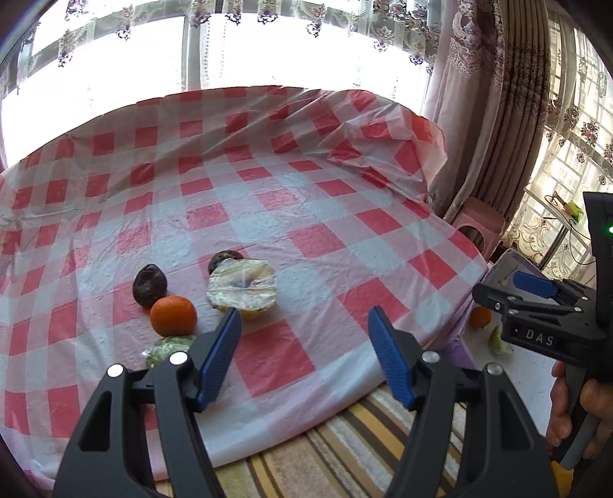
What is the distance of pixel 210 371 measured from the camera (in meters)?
0.072

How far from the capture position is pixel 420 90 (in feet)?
2.595

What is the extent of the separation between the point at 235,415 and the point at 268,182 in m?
0.359

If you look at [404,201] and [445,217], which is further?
[445,217]

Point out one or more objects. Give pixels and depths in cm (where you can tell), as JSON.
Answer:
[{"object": "wrapped green fruit", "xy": [169, 349]}, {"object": "plastic-wrapped yellow fruit", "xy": [242, 288], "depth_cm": 18.9}, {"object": "red-checked tablecloth", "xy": [307, 215], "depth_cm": 33.0}, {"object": "striped sofa cushion", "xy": [345, 441], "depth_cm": 12.5}]

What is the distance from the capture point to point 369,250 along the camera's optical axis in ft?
0.935

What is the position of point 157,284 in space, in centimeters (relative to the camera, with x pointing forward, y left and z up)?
(18.8, 13.8, -2.9)

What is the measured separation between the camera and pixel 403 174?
0.386 metres

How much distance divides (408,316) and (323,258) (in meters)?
0.114

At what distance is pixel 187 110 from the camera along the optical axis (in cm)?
43.5

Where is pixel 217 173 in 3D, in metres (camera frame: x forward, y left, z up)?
(0.418, 0.169, 0.153)

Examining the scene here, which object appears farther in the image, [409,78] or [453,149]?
[453,149]

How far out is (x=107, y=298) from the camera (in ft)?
0.614

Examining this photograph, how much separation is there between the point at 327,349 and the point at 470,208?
117.8 cm

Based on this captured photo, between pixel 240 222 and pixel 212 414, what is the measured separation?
23.3 centimetres

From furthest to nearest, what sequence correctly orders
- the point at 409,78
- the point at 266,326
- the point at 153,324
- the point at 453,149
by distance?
the point at 453,149, the point at 409,78, the point at 266,326, the point at 153,324

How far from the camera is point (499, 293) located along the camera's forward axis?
14.1 centimetres

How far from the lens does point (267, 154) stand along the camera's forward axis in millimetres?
509
